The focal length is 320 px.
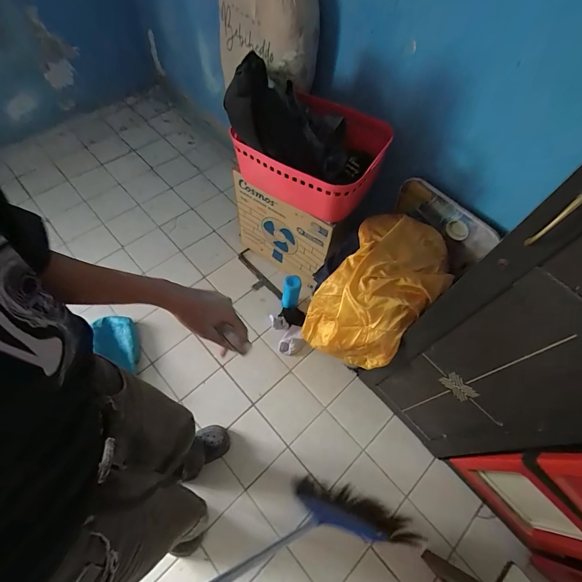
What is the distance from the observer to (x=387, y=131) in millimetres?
1112

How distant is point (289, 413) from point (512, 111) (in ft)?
3.863

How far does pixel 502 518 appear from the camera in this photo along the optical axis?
1.084 metres

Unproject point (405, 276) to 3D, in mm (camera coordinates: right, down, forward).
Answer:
(343, -42, 955)

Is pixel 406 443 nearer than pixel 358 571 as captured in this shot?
No

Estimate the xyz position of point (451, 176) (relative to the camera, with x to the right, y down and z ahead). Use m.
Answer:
(0.598, -0.428, 1.181)

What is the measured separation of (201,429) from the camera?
1.129m

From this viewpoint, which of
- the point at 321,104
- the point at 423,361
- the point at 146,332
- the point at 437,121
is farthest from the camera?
the point at 146,332

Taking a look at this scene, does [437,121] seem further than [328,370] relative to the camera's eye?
No

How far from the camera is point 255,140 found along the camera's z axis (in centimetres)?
94.5

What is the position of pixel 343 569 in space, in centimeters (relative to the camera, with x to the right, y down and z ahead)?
(16.5, 87.6, 99.8)

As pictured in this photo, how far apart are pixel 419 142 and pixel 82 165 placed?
1821mm

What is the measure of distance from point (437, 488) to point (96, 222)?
198.2 cm

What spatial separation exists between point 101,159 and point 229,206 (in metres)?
0.842

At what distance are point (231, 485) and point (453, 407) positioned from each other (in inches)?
30.70

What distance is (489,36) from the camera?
62.9 centimetres

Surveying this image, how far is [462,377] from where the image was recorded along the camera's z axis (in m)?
0.840

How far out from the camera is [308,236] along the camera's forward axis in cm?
123.8

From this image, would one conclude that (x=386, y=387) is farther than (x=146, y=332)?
No

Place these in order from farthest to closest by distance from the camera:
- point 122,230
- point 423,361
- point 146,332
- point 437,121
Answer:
point 122,230 > point 146,332 > point 437,121 > point 423,361

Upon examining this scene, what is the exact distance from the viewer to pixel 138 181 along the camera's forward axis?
184.0cm

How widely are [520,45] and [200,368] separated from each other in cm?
134.1

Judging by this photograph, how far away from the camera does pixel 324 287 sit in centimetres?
102.3
